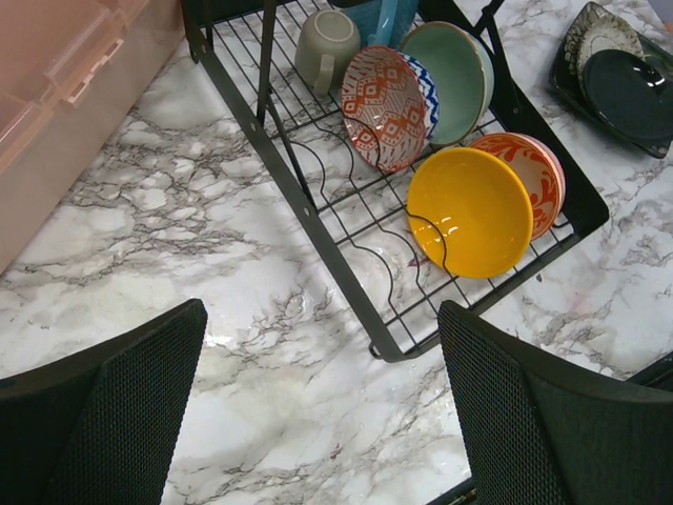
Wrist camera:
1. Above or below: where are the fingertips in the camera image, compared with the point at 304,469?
Above
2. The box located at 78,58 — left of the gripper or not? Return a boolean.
True
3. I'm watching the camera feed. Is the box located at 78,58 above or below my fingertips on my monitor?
Above
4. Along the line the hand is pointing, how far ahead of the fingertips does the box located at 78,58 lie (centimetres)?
21.7 centimetres
